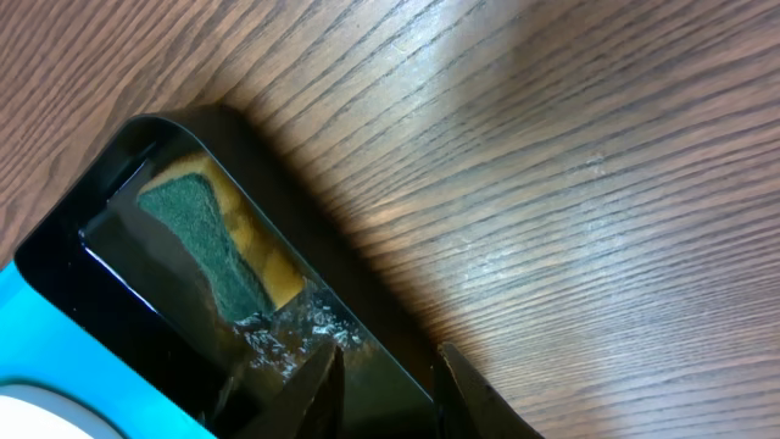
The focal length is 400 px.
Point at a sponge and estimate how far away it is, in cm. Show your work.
Location: (190, 196)
Edge pixels: (166, 167), (272, 310)
Size in the image = sqrt((272 - 166)^2 + (310 - 167)^2) = 178 px
Physical size: about 9.5 cm
Depth = focal length * physical size / size in the image = 400 * 9.5 / 178 = 21.3 cm
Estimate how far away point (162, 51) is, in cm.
18.9
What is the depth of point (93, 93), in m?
0.211
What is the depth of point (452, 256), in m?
0.212
